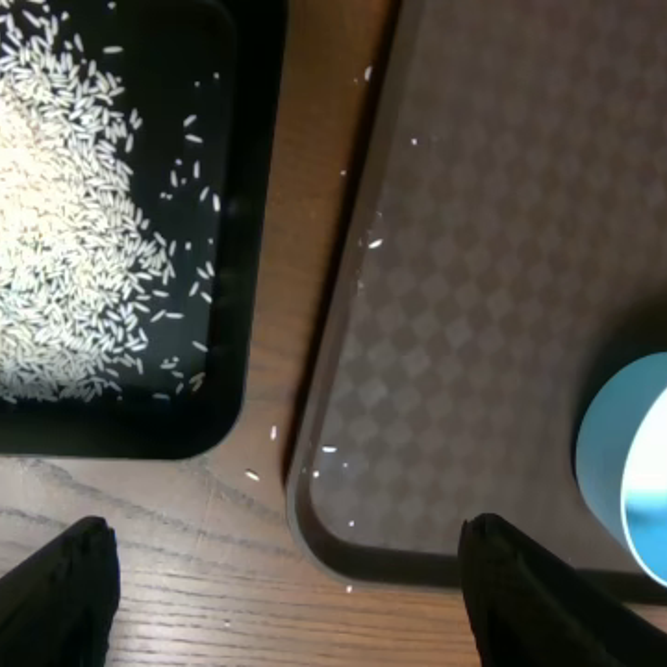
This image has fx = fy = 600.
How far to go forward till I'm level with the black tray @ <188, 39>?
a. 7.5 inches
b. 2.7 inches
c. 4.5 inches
a. 7.5 inches
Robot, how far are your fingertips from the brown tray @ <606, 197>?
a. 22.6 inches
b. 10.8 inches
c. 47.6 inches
b. 10.8 inches
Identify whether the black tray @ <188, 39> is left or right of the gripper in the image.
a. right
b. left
b. left
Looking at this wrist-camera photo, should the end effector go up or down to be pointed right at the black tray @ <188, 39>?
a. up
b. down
a. up
